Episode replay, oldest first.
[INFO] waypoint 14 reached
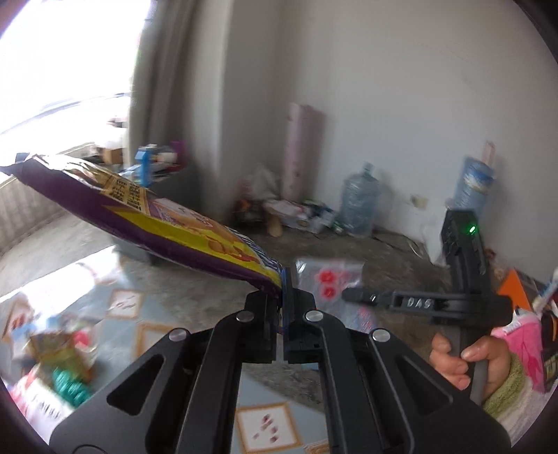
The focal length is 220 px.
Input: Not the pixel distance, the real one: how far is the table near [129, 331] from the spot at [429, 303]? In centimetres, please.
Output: 39.3
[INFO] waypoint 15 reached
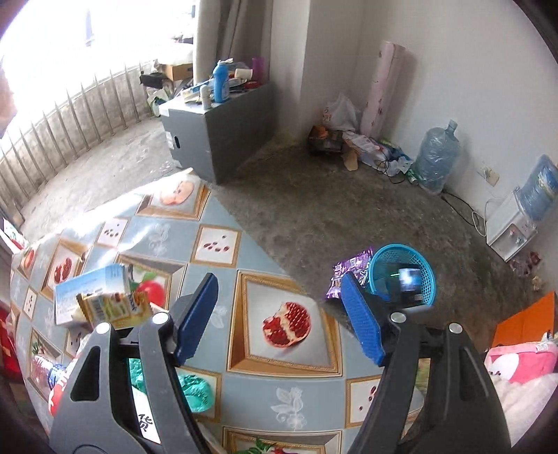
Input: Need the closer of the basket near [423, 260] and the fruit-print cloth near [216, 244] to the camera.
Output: fruit-print cloth
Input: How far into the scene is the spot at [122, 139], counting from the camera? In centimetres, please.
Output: 142.3
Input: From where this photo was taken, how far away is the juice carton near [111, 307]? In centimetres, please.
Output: 17.5
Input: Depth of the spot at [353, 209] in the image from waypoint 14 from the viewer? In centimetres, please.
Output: 134.4
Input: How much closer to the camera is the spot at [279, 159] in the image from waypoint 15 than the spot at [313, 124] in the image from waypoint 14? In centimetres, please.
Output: 24.7
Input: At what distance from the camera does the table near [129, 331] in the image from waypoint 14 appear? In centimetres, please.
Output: 24.6
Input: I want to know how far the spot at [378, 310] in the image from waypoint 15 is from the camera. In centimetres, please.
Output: 8.2
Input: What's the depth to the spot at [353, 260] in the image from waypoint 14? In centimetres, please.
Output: 119.3
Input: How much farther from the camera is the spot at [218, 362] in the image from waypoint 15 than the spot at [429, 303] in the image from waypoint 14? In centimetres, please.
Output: 7.6
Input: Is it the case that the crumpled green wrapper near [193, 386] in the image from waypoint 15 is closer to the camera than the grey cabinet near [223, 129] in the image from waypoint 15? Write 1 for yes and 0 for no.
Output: 1
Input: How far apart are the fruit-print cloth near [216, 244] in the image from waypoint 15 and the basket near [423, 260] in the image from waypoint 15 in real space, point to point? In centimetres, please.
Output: 64.8
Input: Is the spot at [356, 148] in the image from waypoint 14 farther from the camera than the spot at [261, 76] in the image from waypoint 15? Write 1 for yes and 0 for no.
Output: 1
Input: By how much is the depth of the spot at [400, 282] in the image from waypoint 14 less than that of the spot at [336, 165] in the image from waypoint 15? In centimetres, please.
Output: 18.4
